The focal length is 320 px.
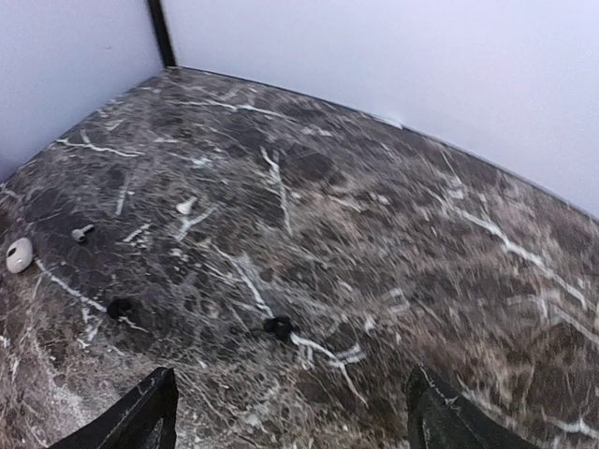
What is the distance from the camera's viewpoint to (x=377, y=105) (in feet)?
1.73

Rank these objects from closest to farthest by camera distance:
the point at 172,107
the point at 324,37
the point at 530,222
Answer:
1. the point at 530,222
2. the point at 324,37
3. the point at 172,107

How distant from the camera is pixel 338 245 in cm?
34.8

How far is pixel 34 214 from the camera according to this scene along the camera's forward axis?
1.354ft

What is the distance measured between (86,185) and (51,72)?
353 millimetres

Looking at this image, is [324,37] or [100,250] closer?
[100,250]

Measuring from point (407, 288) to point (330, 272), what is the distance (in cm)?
8.1

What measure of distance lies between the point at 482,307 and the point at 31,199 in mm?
686

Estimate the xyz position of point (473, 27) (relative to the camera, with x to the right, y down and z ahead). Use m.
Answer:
(0.251, -0.272, 0.334)

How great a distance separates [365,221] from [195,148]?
0.29 m

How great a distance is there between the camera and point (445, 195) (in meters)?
0.39

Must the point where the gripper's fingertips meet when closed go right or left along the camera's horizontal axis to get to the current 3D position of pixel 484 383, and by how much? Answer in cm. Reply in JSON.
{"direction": "right", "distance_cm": 18.0}

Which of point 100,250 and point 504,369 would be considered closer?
point 504,369

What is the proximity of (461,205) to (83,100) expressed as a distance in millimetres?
813

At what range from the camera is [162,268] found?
13.35 inches

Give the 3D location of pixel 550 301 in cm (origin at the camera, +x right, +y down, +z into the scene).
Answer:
(29.8, 8.7, 27.7)

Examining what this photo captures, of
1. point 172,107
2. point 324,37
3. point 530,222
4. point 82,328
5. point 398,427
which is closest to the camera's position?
point 398,427

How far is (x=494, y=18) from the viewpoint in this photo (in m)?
0.30

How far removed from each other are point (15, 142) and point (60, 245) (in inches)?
15.19

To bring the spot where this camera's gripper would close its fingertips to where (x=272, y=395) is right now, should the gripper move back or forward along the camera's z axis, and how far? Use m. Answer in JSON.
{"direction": "forward", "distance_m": 0.156}

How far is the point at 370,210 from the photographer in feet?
1.24

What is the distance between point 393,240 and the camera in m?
0.35

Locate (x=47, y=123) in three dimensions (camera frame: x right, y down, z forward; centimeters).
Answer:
(-56.1, -23.4, 56.8)

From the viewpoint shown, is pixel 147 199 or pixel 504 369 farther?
pixel 147 199

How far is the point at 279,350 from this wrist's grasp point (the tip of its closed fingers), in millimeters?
193

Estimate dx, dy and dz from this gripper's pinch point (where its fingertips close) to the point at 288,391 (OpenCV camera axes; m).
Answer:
(-0.002, 0.091, 0.158)

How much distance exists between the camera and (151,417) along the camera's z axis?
0.242 ft
